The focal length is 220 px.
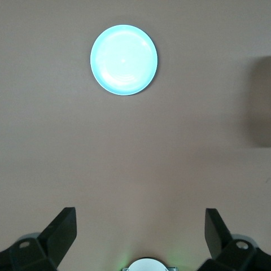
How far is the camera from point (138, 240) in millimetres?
718

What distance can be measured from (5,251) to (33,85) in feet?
2.097

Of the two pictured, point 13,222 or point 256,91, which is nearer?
point 256,91

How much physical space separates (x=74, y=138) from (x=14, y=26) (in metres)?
0.356

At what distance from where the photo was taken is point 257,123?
60.5 cm

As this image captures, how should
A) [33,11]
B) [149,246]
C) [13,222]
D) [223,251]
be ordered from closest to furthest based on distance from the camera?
1. [223,251]
2. [33,11]
3. [149,246]
4. [13,222]

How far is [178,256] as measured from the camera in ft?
2.334

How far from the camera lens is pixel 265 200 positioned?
2.102 feet

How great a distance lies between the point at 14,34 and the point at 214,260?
0.757m

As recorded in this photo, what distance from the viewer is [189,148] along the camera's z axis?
64.4 cm

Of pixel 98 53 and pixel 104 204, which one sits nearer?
pixel 98 53

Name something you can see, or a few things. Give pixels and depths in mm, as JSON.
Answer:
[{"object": "blue plate", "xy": [123, 59], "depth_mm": 617}]

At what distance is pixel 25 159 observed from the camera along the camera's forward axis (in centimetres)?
71.7

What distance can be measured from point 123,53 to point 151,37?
3.41 inches

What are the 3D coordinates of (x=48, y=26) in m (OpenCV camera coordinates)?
(-0.243, -0.305, 0.635)

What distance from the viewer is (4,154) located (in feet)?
2.371

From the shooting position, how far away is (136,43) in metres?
0.605

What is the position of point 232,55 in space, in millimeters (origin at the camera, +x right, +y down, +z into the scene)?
(269, -221, 583)
